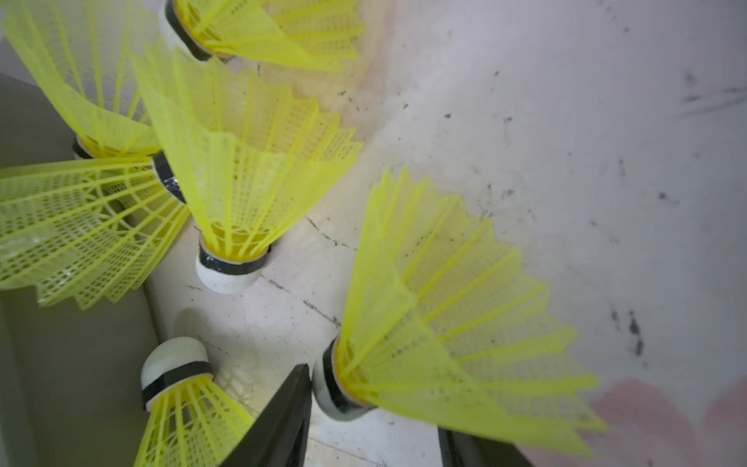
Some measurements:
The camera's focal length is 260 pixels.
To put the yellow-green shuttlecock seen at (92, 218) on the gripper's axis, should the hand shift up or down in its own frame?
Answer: Move up.
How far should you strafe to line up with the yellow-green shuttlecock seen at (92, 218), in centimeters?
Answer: Should be 10 cm to the left.
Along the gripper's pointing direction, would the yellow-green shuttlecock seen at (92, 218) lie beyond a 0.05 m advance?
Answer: no
